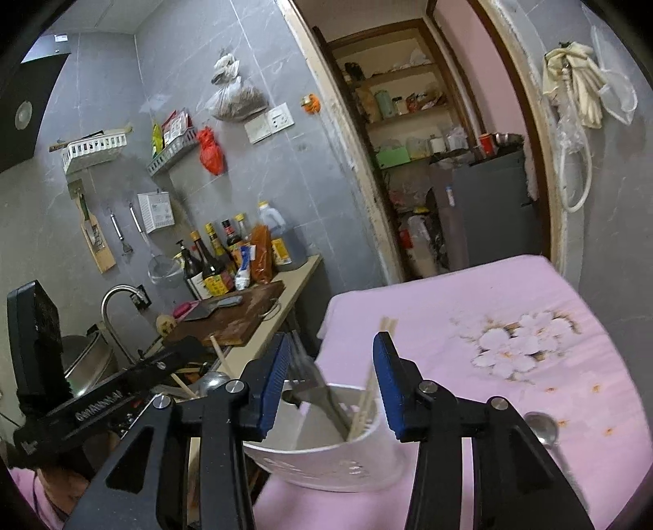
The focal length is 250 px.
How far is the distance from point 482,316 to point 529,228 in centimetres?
105.0

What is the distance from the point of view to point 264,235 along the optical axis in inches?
31.64

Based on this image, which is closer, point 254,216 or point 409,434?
point 409,434

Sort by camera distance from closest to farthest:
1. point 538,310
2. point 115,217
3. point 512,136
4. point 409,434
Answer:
point 409,434
point 538,310
point 115,217
point 512,136

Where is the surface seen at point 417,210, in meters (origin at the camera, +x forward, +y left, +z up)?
(1.776, -0.675, 0.492)

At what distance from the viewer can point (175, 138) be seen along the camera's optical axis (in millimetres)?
689

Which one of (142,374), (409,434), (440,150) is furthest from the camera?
(440,150)

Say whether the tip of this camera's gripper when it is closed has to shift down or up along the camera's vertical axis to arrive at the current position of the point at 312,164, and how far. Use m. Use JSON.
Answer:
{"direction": "up", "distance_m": 0.400}

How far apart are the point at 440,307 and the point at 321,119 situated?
654 mm

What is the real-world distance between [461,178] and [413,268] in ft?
2.91

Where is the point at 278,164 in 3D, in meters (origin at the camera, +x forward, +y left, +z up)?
(0.786, 0.170, 0.376)

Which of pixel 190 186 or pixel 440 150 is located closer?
pixel 190 186

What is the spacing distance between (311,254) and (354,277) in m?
0.18

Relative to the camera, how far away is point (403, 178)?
179.5cm

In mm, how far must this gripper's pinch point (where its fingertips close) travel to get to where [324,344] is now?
331

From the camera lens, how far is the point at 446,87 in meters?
1.39

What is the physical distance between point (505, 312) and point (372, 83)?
2.05 metres

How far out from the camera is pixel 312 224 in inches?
34.05

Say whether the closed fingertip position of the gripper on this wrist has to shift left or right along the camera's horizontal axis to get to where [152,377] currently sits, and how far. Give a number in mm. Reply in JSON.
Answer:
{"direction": "left", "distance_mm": 109}

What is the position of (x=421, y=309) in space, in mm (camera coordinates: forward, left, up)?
(432, -170, -62)

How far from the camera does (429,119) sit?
1.64 m

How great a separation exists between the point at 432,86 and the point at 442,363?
215.1 centimetres

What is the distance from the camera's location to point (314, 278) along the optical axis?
0.96 meters

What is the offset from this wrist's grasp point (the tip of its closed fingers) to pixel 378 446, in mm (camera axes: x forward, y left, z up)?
(30, -38, -96)

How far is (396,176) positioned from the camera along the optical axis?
180.2 centimetres

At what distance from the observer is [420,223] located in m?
1.63

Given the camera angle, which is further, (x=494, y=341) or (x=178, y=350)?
(x=494, y=341)
